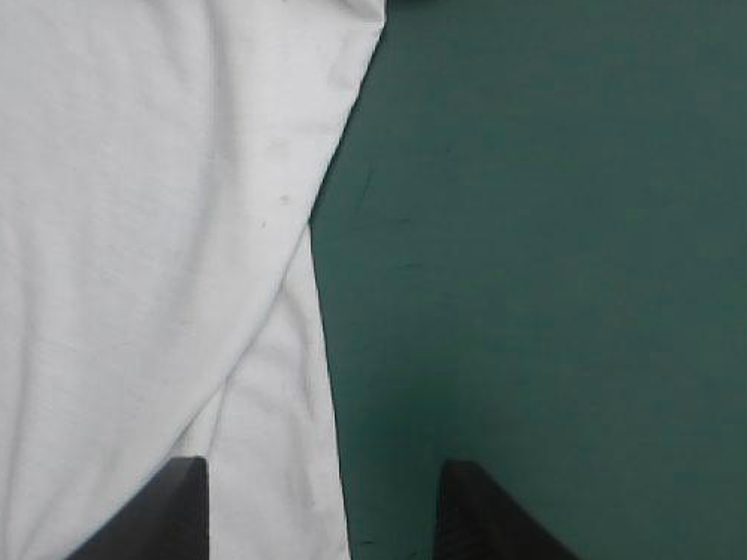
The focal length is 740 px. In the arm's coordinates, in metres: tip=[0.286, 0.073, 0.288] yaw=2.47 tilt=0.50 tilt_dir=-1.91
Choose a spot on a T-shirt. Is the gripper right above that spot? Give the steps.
T-shirt: pixel (81, 176)
Spot straight below the gripper: (395, 443)
Gap right in the picture ~ -0.149 m
Gap up in the picture ~ 0.122 m
Picture right, in the arm's axes = (cos(yaw), sin(yaw)) = (cos(2.47), sin(2.47)) = (-0.783, 0.622)
Picture up, in the arm's axes = (-sin(yaw), cos(yaw)) = (-0.622, -0.783)
Move = gap right * picture right + gap up * picture up = -0.149 * (-0.783, 0.622) + 0.122 * (-0.622, -0.783) = (0.041, -0.188) m
Goal = tip + move = (0.286, 0.073) + (0.041, -0.188) = (0.327, -0.115) m
Length of the move = sqrt(0.041**2 + (-0.188)**2) = 0.192 m
Lined up (within 0.02 m)? 0.192 >= 0.02, so no
